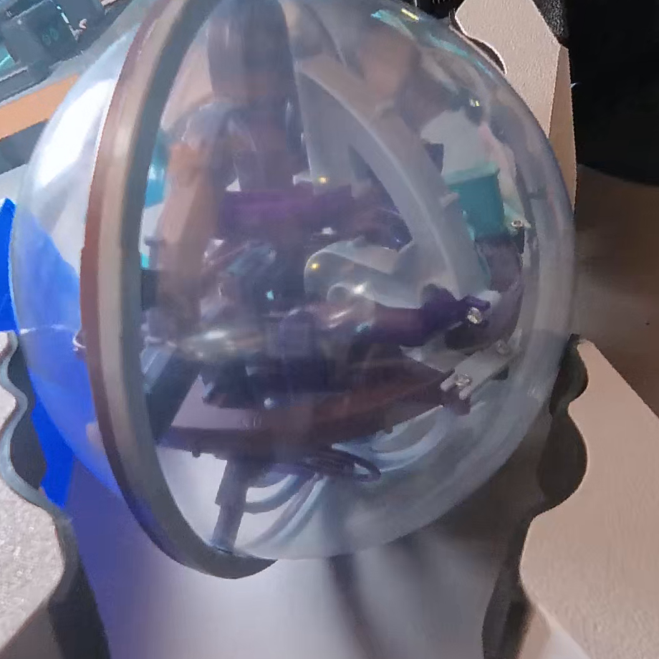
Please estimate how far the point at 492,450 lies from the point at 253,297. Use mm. 62
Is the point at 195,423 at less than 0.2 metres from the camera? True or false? True
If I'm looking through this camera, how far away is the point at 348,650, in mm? 177
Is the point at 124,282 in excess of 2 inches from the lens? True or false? True
